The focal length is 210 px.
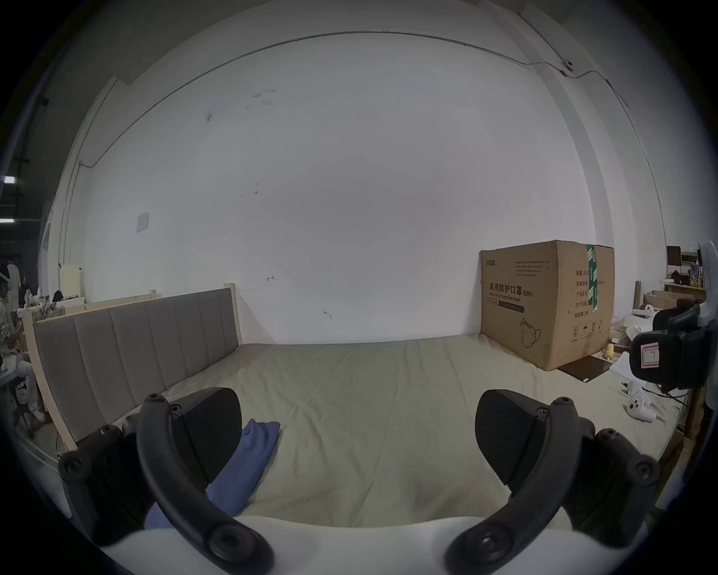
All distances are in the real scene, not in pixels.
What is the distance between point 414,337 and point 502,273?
0.604 m

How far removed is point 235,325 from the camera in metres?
1.163

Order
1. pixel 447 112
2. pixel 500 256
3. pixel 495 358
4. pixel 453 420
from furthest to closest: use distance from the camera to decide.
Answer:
1. pixel 447 112
2. pixel 500 256
3. pixel 495 358
4. pixel 453 420

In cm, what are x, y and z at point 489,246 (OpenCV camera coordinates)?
(80.0, -26.0, 113.6)

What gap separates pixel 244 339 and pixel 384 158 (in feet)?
4.673

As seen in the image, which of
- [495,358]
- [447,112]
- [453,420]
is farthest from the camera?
[447,112]

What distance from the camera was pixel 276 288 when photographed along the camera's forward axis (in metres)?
1.196

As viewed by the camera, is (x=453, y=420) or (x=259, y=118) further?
(x=259, y=118)

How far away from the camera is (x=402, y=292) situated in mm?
1177

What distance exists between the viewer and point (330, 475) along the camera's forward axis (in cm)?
31.3

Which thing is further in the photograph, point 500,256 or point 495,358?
point 500,256

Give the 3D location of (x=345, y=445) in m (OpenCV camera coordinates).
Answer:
(-0.033, 0.362, 0.405)

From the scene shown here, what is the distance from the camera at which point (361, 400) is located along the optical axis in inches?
23.65

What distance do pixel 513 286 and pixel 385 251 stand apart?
693 millimetres

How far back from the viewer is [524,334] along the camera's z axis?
2.445 ft

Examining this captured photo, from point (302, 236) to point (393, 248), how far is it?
52.3 cm

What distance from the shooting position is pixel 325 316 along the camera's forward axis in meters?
1.199

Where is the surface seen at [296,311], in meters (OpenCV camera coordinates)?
(-0.369, 0.133, 1.202)

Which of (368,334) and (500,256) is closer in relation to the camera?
(500,256)

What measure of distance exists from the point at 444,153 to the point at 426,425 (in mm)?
1403

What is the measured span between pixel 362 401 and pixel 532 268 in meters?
0.829

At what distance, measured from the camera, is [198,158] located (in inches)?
44.65

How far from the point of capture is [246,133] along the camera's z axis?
43.96 inches
